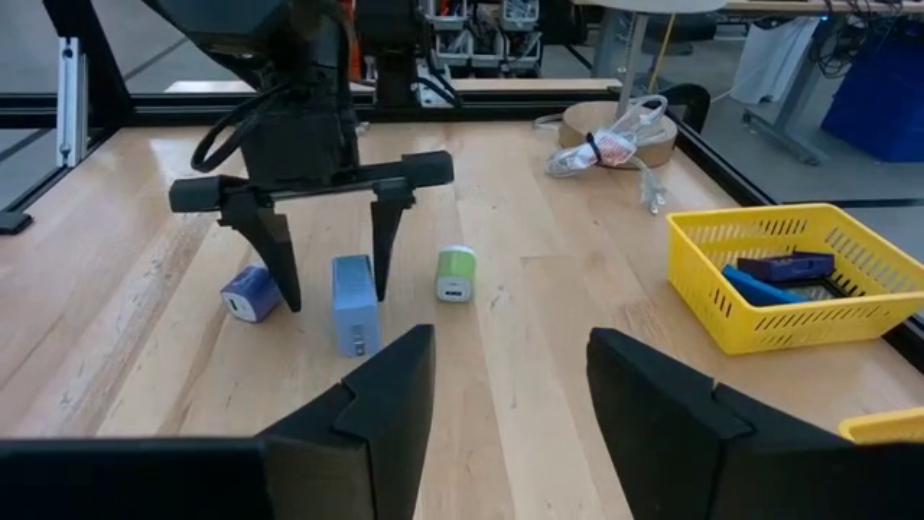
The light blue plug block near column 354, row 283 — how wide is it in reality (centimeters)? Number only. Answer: 2.7
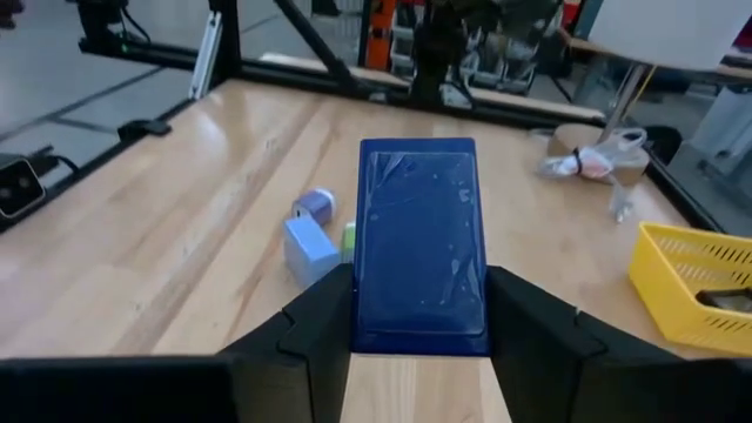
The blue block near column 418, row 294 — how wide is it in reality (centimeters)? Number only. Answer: 3.4
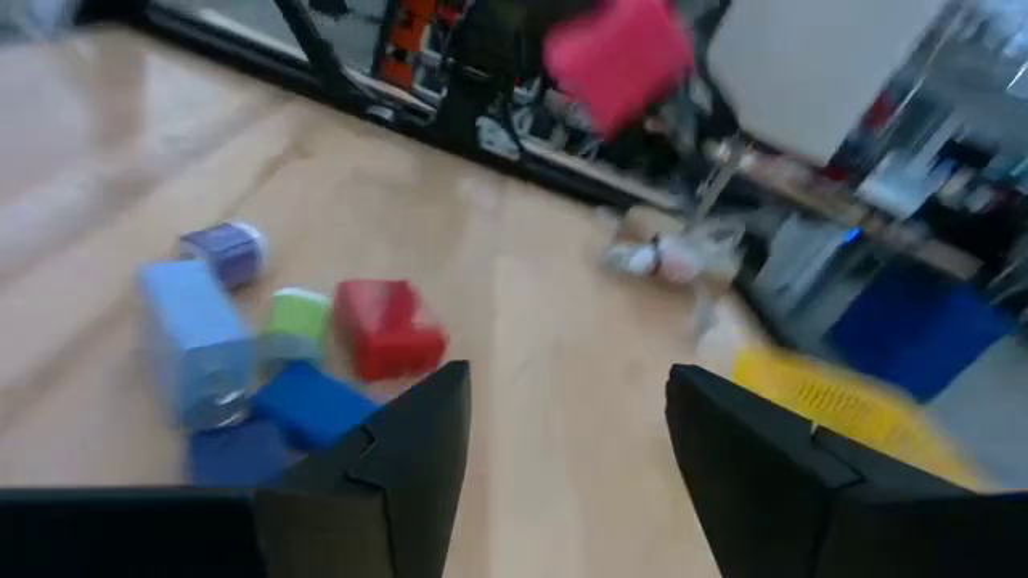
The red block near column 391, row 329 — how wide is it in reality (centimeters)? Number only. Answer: 5.9
